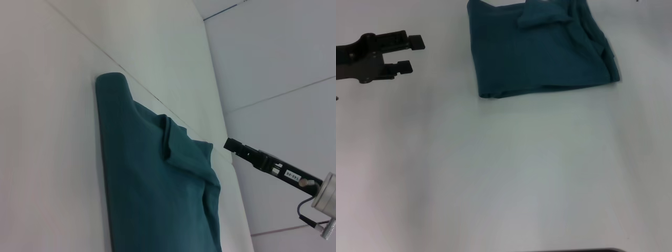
### Tell me how far into the scene pixel <269, 99> sits, measured from the camera.
The depth is 99.1 centimetres.

### What distance separates pixel <232, 28> from the camera?
I'd say 113.0 centimetres.

### Can you measure pixel <267, 28> to pixel <116, 80>?
The distance is about 81.2 centimetres.

